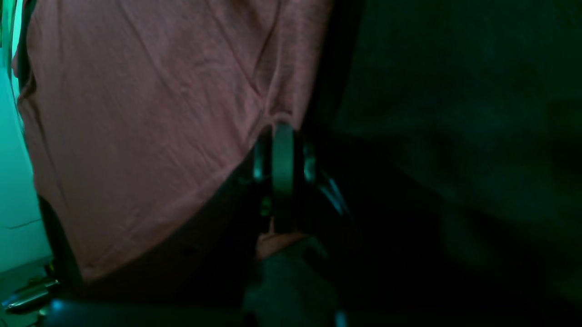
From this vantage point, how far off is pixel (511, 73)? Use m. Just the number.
0.079

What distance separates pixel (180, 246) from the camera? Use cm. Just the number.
5.8

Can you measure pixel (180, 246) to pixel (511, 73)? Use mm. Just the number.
110

